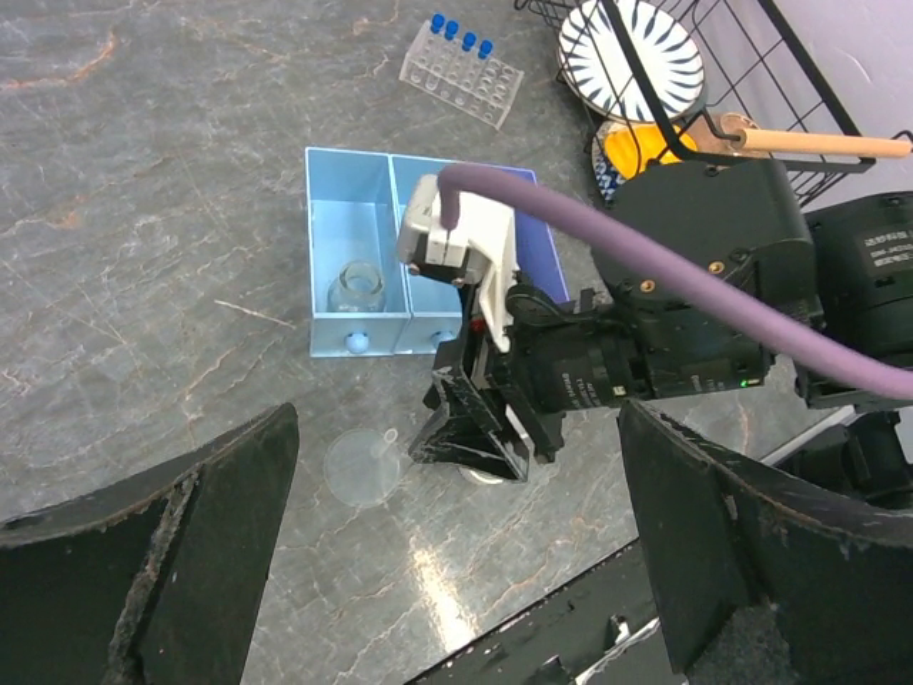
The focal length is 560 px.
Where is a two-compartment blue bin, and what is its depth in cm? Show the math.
Position in the image: (360, 191)
Edge pixels: (380, 155), (387, 354)
Apparent size = √((387 - 380)² + (354 - 155)²) = 199 px
Real size ≈ 18.0 cm
Distance = focal length · real size / apparent size = 560 · 18.0 / 199 = 50.7 cm
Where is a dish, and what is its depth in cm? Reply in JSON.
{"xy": [591, 57], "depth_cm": 72.3}
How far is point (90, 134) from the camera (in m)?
0.492
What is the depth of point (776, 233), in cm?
17.0
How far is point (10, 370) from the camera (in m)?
0.396
